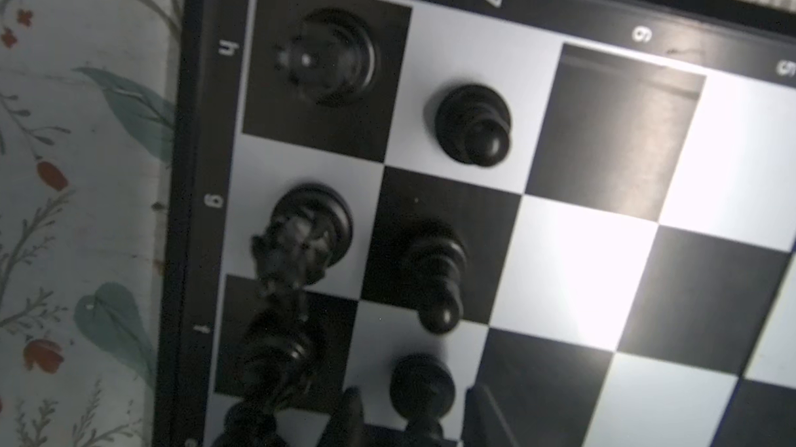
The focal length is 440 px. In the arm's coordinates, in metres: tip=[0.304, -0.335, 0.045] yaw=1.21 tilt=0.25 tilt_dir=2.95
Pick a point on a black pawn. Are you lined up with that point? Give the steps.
Black pawn: at (420, 384)
Where the gripper would land: (409, 384)
Error right in the picture ~ 0.002 m
Error up in the picture ~ 0.001 m
Picture right, in the arm's axes = (cos(yaw), sin(yaw)) = (cos(1.21), sin(1.21)) = (0.353, 0.936)
Picture up, in the arm's axes = (-sin(yaw), cos(yaw)) = (-0.936, 0.353)
Move = error right * picture right + error up * picture up = 0.002 * (0.353, 0.936) + 0.001 * (-0.936, 0.353) = (0.000, 0.002) m
Target = tip + move = (0.304, -0.335) + (0.000, 0.002) = (0.304, -0.333) m
Length of the move = sqrt(0.000**2 + 0.002**2) = 0.002 m
Lined up (within 0.02 m)? 0.002 < 0.02, so yes
